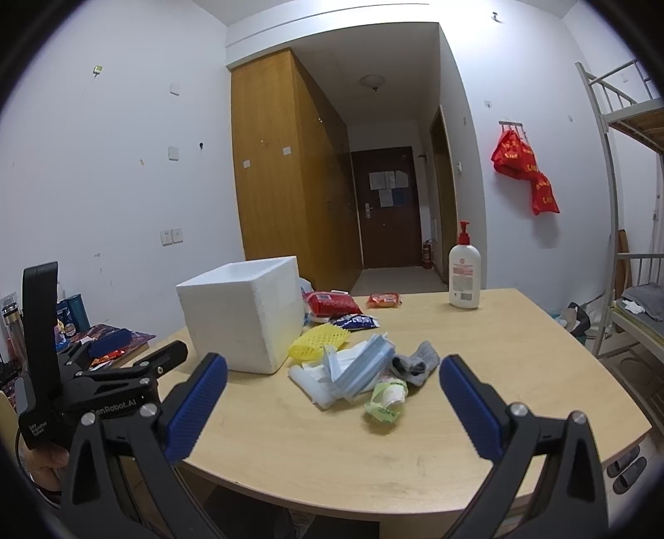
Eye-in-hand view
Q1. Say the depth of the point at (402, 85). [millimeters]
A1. 2328 mm

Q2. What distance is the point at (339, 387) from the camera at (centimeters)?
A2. 28.8 cm

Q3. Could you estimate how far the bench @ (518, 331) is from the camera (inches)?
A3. 15.3 in

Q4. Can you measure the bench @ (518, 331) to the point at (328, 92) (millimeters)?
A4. 3286 mm

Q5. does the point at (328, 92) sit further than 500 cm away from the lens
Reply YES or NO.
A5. NO

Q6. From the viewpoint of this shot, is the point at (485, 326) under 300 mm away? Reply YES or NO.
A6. NO

